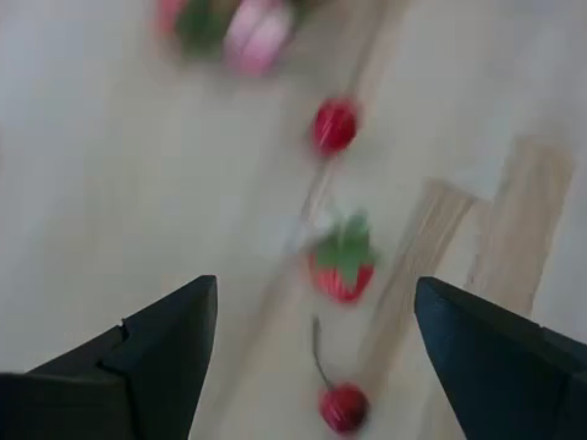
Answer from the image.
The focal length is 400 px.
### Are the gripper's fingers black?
Yes, both gripper fingers at the bottom edge are black.

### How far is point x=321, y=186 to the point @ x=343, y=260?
1.8 in

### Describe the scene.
A robot gripper looks down at a pale, wood-patterned surface with several small red items on it, including one with a green leafy top and one with a dark stem. Pink and green items are partly visible at the top edge. The picture is somewhat blurry.

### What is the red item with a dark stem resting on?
A pale, wood-patterned surface

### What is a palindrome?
A palindrome is a word or phrase that reads the same forwards and backwards.

